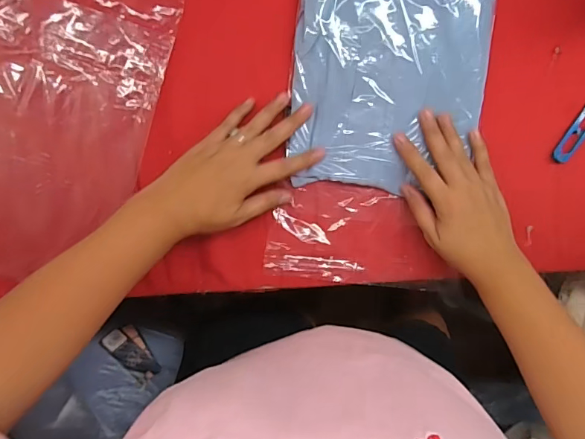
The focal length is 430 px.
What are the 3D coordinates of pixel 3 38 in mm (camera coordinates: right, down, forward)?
(-311, -198, 479)

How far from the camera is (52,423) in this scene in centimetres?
78.7

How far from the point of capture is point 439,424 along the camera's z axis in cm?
27.7

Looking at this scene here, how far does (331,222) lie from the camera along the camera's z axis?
19.66 inches

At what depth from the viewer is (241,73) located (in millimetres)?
478

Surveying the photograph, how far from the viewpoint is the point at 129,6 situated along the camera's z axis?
18.53 inches

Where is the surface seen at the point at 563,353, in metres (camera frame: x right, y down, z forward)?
(0.240, 0.118, 0.371)

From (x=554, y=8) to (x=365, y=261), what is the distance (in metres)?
0.351

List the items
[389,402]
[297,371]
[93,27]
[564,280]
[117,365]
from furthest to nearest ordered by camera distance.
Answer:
[117,365] > [564,280] > [93,27] > [297,371] > [389,402]

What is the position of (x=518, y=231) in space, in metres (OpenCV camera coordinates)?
(0.271, 0.013, 0.499)

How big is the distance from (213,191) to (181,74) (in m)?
0.141

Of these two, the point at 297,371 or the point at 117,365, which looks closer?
the point at 297,371

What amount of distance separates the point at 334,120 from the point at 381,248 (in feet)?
0.520

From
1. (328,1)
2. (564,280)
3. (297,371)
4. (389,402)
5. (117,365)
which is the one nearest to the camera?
(389,402)

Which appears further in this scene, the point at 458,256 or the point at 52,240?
the point at 52,240

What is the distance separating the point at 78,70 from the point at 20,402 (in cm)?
33.4

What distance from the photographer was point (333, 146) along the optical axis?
0.473 meters

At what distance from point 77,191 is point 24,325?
209 millimetres

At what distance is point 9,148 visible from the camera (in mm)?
501

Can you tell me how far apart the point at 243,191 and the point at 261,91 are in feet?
0.393

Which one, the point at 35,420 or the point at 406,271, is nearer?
the point at 406,271

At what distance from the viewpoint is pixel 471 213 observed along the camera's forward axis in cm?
43.0

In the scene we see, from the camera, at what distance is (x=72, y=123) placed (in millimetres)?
497
